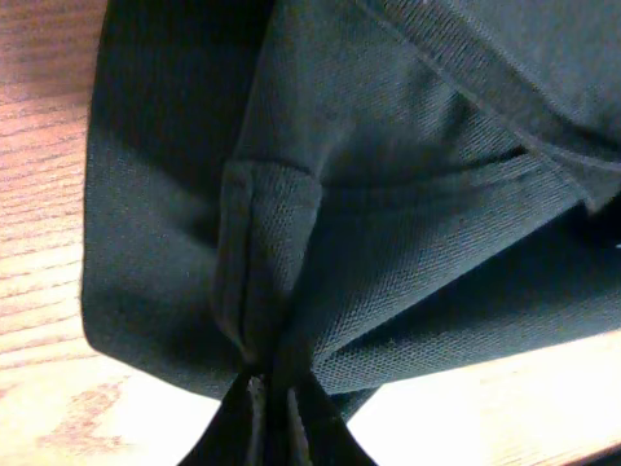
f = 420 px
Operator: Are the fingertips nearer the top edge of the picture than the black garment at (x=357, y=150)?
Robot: No.
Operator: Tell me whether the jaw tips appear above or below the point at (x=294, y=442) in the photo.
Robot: Above.
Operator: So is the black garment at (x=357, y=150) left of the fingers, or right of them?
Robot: Right.
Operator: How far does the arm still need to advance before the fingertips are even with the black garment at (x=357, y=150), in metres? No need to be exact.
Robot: 0.07 m.
